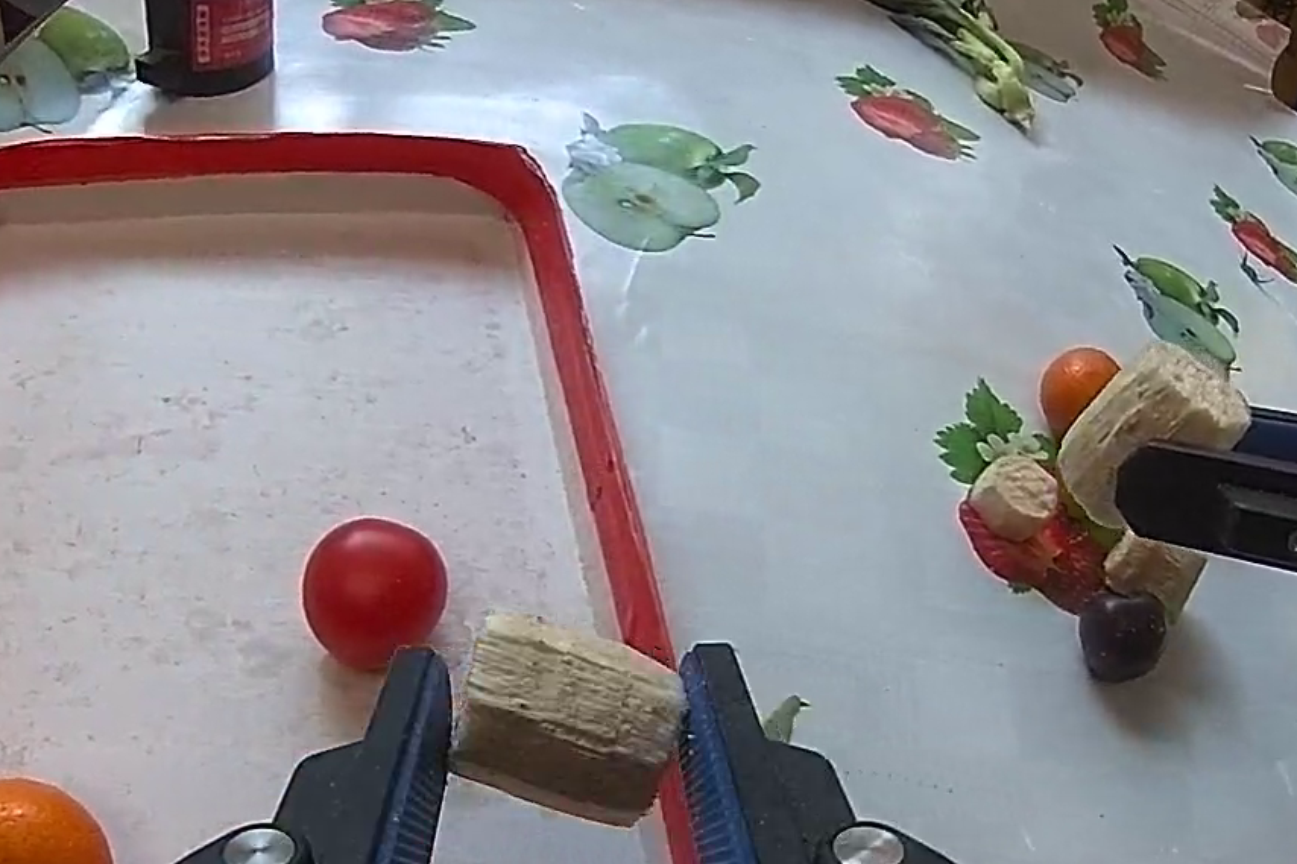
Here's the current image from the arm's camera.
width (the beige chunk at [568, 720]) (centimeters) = 2.7
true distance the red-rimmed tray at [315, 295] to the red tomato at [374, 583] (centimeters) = 12.4
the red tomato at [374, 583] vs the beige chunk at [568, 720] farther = red tomato
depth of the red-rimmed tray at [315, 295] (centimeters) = 28.6
